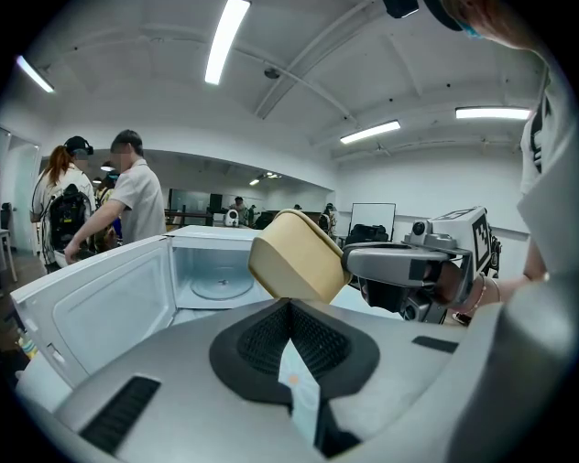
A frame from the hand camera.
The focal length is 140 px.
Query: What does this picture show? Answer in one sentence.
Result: A hand-held gripper is holding a tan container in front of an open white microwave in a large room with people in the background.
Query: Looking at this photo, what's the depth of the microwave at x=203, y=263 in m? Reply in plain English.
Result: I'd say 0.58 metres.
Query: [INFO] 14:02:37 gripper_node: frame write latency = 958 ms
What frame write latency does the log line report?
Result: 958 ms
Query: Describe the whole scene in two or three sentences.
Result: A wide-angle view from a gripper shows a tan container near an open white microwave, with a second gripper device on the right beside a person's arm. Behind them is a bright white room with long ceiling lights and a wide mirror or opening along the wall. Several people are standing in the background, including two on the left with their backs or sides to the camera.
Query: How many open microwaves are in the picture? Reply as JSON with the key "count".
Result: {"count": 1}
